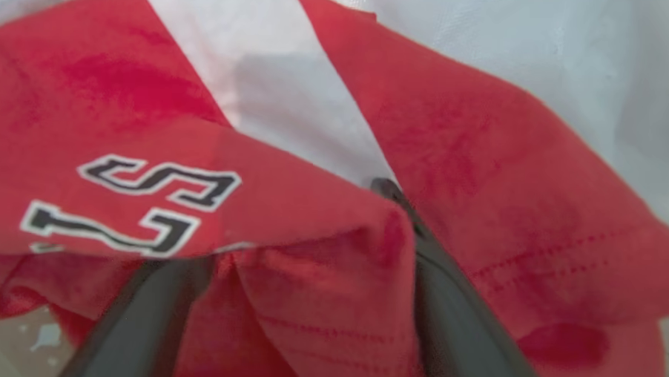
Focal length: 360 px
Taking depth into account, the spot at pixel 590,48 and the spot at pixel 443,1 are 7 cm apart.
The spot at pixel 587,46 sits 17 cm from the camera.
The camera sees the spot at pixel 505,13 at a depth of 17 cm.
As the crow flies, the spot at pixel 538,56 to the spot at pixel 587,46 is 2 cm.
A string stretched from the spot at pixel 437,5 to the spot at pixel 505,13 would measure 3 cm.
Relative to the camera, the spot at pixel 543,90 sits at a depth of 17 cm.
